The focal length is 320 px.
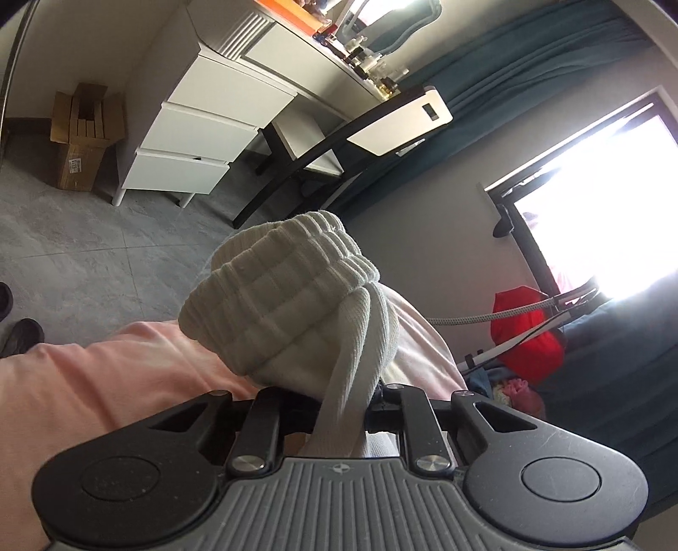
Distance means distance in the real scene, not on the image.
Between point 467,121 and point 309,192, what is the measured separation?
978 mm

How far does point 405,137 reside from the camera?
1.123 m

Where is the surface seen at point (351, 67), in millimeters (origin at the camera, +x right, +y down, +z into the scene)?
(31, -783, 888)

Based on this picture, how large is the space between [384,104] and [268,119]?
37.0 cm

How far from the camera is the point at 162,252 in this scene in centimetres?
95.1

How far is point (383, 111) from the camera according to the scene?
887 millimetres

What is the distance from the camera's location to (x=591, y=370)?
117.3 centimetres

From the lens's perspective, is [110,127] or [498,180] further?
[498,180]

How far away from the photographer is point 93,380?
0.160 metres

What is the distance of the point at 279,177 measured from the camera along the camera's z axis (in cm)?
111.0

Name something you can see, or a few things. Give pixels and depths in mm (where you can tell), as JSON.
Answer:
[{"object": "cluttered dressing table", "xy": [339, 64], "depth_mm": 755}, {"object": "bright window", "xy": [602, 204]}, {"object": "tool stand white drawers", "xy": [199, 127], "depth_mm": 748}]

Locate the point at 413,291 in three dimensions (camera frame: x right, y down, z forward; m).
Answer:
(0.388, -0.015, 1.718)

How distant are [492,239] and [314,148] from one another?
100.8cm

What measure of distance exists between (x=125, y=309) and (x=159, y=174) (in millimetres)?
437

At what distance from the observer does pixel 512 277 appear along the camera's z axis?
56.88 inches

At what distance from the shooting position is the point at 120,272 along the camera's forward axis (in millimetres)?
795

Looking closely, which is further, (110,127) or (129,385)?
(110,127)

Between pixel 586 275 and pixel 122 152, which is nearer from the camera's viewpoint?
pixel 122 152
